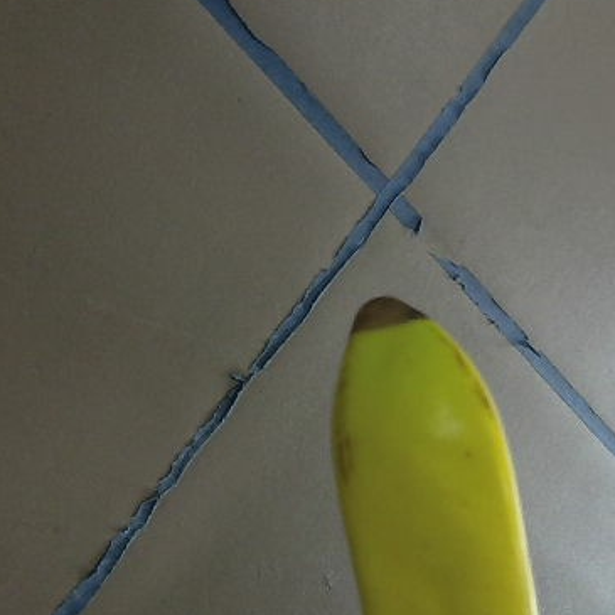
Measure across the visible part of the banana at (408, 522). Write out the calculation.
Physical size ~ 3.4 cm
Endpoints: (347, 534), (518, 503)
Size in pixels = sqrt((518 - 347)**2 + (534 - 503)**2) = 174 px
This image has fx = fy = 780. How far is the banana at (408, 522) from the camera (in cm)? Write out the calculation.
Distance = focal length * physical size / size in pixels = 780 * 3.4 / 174 = 15.2 cm
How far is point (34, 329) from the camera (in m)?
0.30
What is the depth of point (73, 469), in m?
0.32
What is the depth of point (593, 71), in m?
0.42
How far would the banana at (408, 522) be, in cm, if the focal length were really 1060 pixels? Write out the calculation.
Distance = focal length * physical size / size in pixels = 1060 * 3.4 / 174 = 20.7 cm
